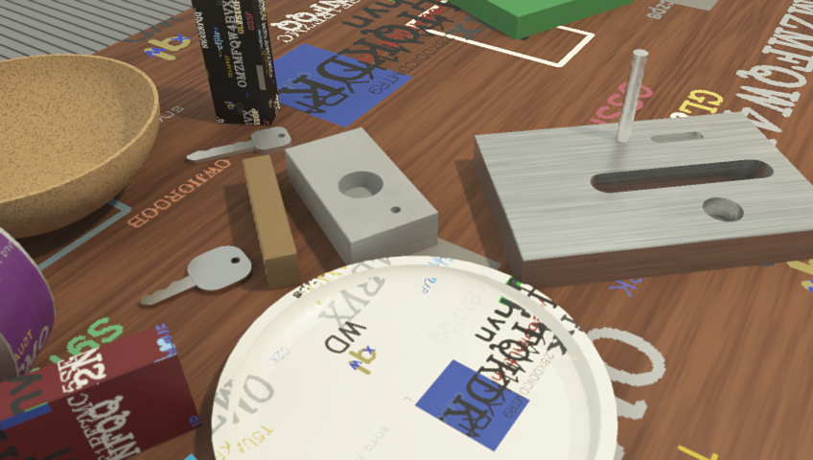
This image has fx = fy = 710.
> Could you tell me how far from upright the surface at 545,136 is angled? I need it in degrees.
90
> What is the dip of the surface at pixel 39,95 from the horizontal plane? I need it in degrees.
55
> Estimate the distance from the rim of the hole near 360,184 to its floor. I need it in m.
0.01
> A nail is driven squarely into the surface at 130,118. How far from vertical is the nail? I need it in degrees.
50
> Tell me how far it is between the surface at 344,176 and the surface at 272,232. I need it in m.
0.05
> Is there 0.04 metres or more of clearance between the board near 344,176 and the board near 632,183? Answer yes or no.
No.
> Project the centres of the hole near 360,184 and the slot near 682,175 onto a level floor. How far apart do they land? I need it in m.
0.14
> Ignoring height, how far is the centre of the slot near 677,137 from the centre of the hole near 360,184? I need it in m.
0.15
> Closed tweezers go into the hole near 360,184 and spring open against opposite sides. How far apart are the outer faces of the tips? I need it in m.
0.02
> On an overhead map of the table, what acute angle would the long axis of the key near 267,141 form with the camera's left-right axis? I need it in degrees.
22
